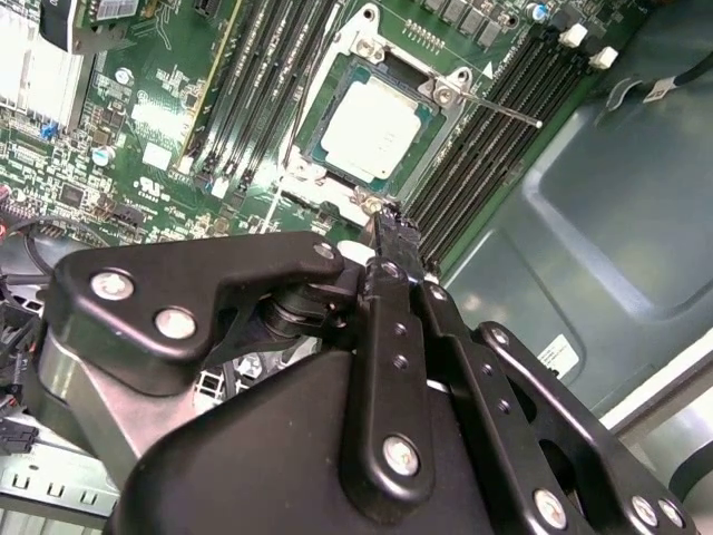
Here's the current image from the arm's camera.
Q1. How much farther off is the spot at pixel x=663, y=101 than the spot at pixel x=243, y=441?
A1. My estimate is 12.9 cm.

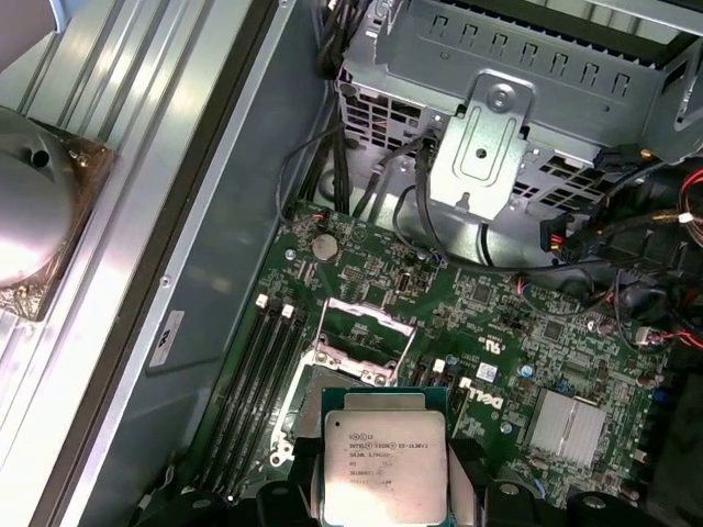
Q2. How much farther off is the spot at pixel x=153, y=35 than the spot at pixel x=628, y=505?
A2. My estimate is 29.3 cm.

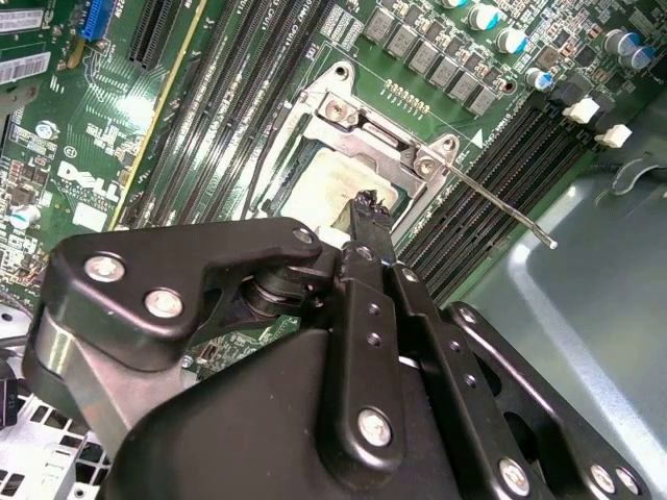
Q3. How much farther off is the spot at pixel x=92, y=88 than the spot at pixel x=439, y=432?
A3. My estimate is 8.4 cm.

